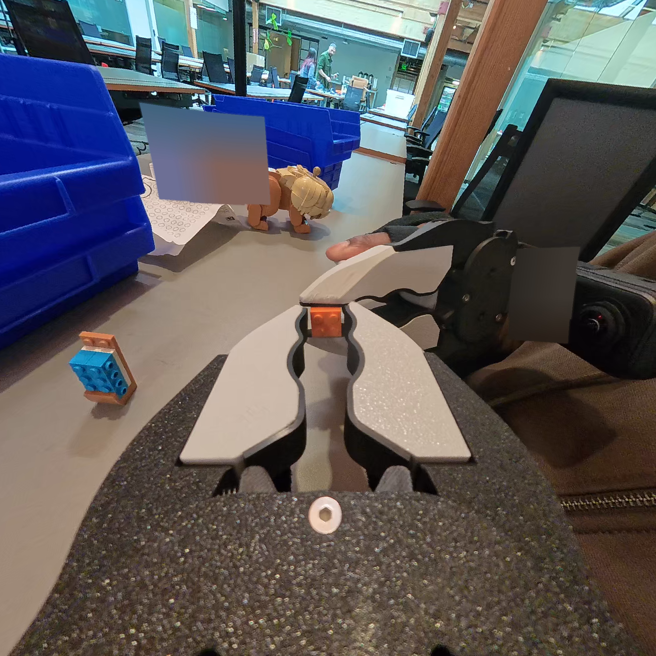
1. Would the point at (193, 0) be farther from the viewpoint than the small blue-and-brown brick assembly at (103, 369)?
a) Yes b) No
a)
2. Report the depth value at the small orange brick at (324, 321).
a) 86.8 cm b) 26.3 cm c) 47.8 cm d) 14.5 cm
d)
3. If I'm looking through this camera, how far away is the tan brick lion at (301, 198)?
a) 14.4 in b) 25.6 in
a)
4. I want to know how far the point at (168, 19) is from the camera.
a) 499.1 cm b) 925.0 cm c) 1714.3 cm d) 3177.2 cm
a)
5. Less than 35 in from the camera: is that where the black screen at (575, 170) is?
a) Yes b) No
a)
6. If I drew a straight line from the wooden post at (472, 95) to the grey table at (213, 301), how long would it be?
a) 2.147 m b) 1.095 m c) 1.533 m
c)
